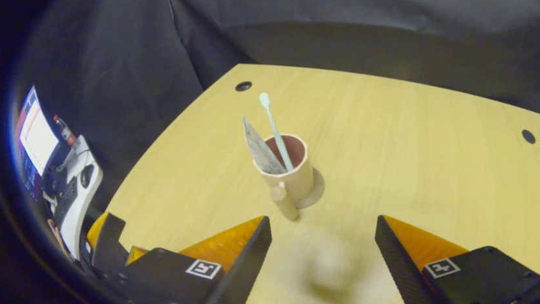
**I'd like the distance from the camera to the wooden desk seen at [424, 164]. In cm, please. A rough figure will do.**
31

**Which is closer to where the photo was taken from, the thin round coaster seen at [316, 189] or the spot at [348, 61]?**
thin round coaster seen at [316, 189]

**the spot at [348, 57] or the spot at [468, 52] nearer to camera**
spot at [468, 52]

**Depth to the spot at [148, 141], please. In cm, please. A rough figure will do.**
98

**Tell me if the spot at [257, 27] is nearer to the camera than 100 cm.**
Yes

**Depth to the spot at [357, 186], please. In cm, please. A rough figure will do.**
33

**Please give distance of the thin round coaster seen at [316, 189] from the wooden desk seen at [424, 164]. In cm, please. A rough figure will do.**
21

